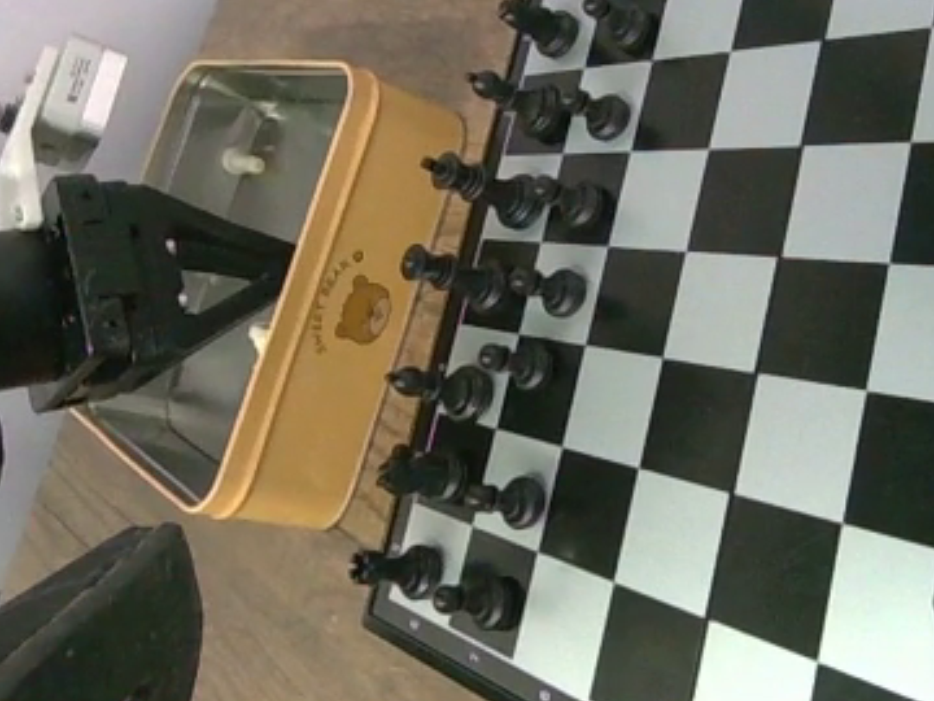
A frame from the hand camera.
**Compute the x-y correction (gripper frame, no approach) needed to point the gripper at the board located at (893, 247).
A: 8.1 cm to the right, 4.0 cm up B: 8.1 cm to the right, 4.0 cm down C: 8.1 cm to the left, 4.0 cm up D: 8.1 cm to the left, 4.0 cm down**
B

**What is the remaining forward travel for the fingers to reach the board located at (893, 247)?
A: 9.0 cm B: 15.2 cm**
B

